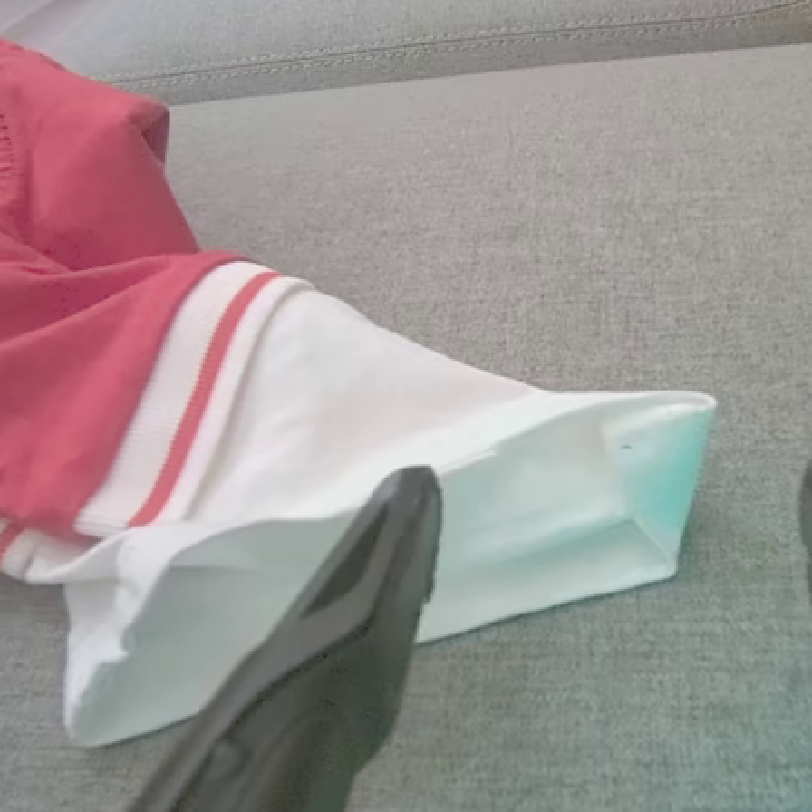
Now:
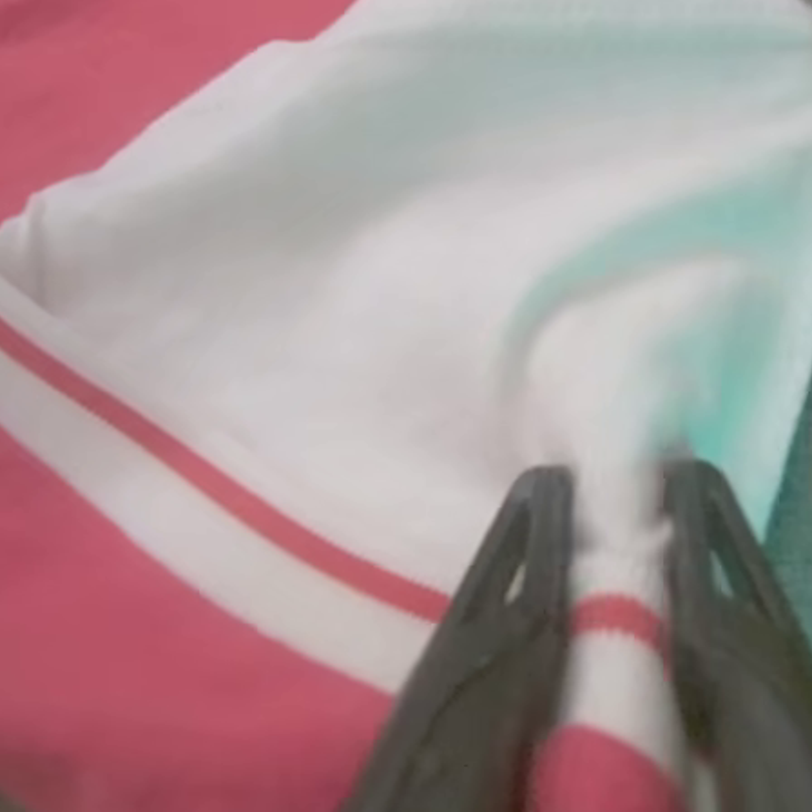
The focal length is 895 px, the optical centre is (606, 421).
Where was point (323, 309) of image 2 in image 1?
hidden
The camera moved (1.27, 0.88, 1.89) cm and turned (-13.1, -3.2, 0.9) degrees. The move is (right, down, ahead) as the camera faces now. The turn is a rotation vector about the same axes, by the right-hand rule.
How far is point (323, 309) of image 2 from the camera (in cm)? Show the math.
In image 1: hidden, so can't triangulate
Depth ≈ 13.4 cm
